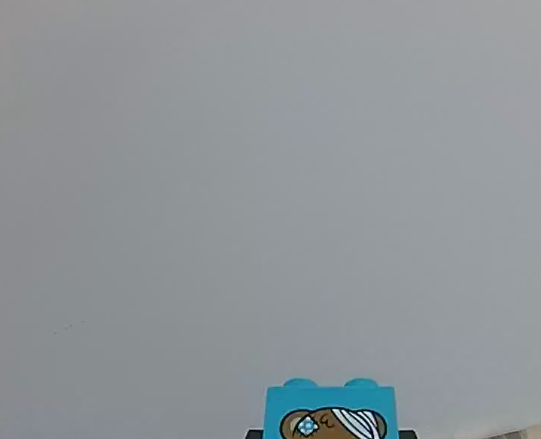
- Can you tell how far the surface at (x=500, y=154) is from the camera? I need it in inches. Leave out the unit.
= 14.0
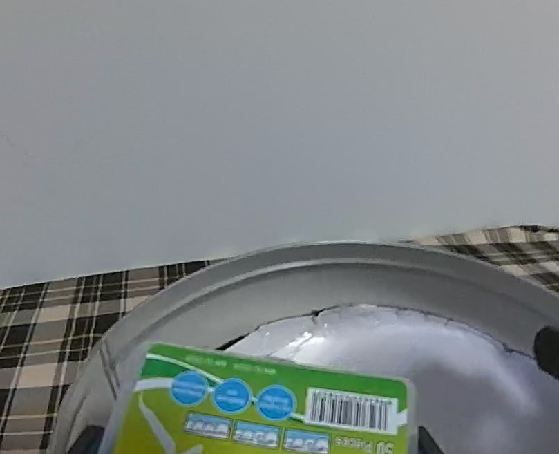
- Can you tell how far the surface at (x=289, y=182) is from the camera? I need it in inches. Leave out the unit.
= 14.4
